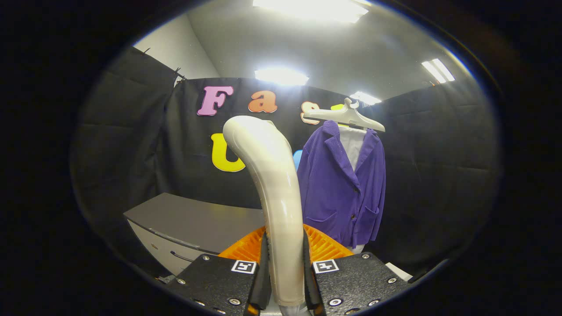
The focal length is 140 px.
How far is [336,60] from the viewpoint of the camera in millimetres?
1741

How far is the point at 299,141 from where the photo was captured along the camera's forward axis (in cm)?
108.0

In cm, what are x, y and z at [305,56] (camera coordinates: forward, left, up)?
(180.7, -36.8, 214.2)

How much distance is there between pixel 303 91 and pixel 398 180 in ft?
3.652

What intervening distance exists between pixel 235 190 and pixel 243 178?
0.119 m

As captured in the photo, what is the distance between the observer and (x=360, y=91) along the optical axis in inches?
98.14

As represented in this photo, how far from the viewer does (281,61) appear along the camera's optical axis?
6.562 feet

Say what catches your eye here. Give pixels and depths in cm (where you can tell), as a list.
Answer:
- purple jacket (342,184)
- garment steamer (272,189): 11.2 cm

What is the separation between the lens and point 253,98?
3.479 feet

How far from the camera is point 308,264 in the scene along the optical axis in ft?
0.221

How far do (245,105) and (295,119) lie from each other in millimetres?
428

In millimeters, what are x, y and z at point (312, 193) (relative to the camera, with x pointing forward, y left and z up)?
(489, -99, -121)

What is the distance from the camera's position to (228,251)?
8.1 cm

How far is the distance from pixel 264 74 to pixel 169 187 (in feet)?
9.162

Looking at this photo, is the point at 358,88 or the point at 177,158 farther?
the point at 358,88

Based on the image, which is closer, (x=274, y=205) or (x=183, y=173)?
(x=274, y=205)

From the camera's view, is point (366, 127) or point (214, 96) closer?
point (366, 127)

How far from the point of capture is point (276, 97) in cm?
108.4
